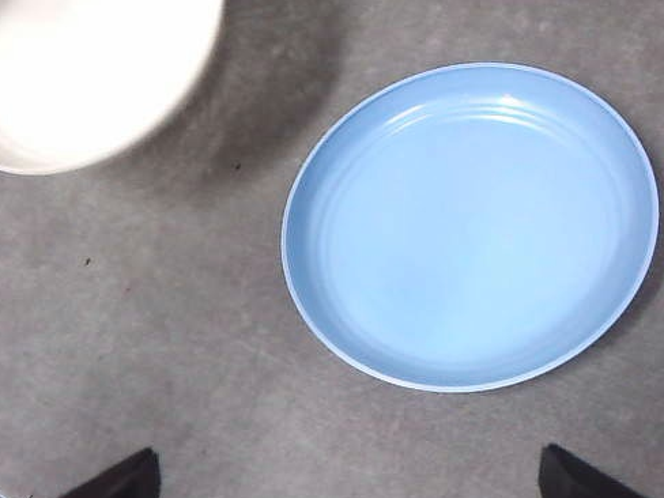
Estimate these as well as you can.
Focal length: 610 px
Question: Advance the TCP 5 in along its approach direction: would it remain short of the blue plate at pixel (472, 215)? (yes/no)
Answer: yes

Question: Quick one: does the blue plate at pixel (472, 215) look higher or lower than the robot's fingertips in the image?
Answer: higher

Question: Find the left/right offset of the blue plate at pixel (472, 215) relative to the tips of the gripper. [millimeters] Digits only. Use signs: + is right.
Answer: +70

